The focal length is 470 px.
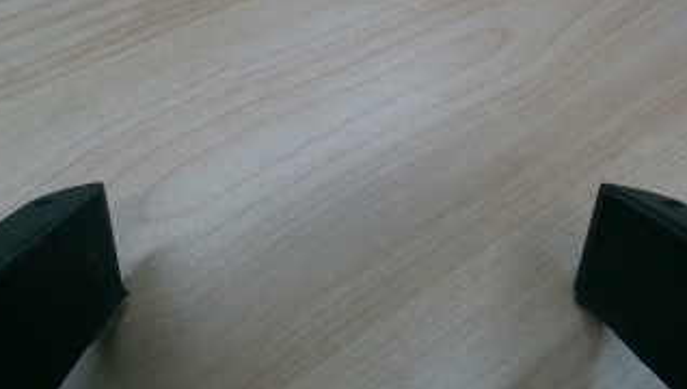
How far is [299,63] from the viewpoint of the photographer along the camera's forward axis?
12.7 cm

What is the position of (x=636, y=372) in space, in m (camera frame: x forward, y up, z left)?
(0.097, -0.037, -0.060)

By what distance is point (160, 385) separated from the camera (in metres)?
0.09

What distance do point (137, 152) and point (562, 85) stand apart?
11.1 centimetres

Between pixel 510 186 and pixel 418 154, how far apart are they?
0.076 feet

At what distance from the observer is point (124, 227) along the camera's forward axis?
10.3 cm

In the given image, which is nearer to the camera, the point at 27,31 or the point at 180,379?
the point at 180,379

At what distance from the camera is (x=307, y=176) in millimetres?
112

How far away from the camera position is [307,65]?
127mm

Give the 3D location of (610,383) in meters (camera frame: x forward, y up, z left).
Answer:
(0.095, -0.038, -0.054)

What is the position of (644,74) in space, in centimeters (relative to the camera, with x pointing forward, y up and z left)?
(13.3, 3.3, -8.2)

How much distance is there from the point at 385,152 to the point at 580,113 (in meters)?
0.05

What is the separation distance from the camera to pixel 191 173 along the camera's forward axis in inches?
4.33

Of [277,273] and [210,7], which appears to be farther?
[210,7]

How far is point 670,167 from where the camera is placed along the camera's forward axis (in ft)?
0.39

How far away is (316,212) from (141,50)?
6.8cm

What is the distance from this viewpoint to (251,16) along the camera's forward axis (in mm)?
135

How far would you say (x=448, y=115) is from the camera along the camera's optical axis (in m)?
0.12

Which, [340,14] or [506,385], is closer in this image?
[506,385]

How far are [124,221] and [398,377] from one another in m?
0.07

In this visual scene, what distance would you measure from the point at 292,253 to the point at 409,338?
30 mm
